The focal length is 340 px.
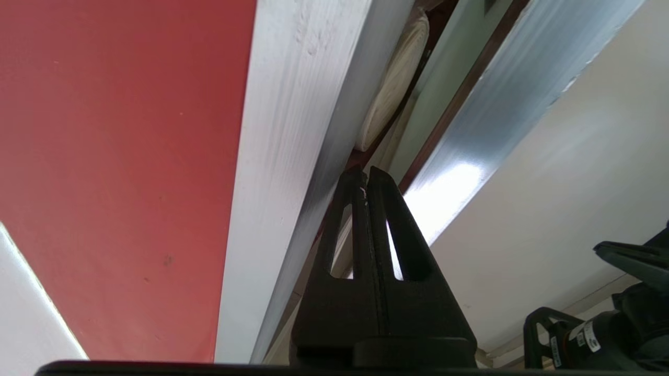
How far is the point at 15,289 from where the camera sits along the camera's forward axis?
10.51 inches

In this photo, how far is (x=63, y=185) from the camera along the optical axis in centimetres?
16.7

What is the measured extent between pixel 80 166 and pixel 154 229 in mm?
42

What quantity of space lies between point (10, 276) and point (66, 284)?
48 mm

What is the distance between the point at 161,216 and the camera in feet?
0.487

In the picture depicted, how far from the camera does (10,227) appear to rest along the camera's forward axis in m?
0.225

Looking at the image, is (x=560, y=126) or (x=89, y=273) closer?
(x=89, y=273)

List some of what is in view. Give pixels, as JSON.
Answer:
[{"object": "red wall strip", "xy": [120, 157]}]

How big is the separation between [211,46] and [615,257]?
0.370 metres

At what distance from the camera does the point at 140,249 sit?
17.5 cm

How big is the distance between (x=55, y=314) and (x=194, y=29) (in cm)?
34.6

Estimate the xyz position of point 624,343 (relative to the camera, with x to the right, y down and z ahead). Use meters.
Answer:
(0.313, 0.166, 0.374)

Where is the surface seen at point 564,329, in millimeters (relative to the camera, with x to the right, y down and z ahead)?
(295, 179, 443)

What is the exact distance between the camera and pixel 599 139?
700 mm

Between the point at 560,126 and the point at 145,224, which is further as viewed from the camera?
the point at 560,126

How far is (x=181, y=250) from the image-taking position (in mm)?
160

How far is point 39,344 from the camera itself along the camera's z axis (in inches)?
12.74

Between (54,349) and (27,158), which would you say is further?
(54,349)
